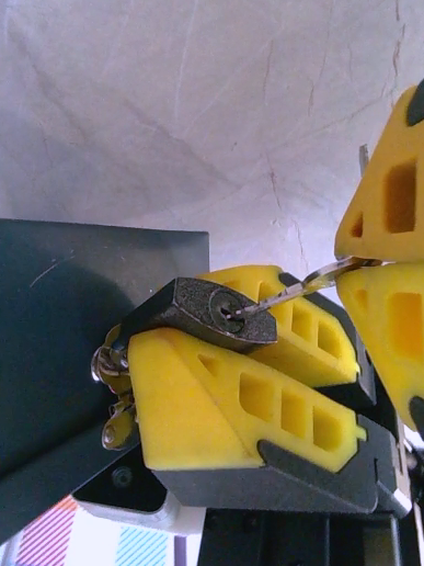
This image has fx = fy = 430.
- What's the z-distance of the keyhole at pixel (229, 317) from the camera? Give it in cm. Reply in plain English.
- About 11 cm.
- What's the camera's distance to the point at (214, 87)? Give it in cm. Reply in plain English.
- It's 15 cm away.
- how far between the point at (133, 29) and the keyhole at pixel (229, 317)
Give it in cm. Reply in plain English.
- Looks like 10 cm.
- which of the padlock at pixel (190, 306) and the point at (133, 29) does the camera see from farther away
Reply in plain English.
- I think the point at (133, 29).
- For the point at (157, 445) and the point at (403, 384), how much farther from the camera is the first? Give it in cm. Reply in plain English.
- The gap is 4 cm.
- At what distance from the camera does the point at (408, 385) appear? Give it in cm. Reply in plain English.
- Its depth is about 7 cm.
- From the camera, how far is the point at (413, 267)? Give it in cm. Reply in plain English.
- I'd say 6 cm.
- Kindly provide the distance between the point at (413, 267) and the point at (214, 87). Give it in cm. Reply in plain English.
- It comes to 12 cm.
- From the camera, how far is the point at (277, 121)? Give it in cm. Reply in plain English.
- The camera is 16 cm from the point at (277, 121).
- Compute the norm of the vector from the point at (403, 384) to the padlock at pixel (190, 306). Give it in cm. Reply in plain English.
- Close to 5 cm.
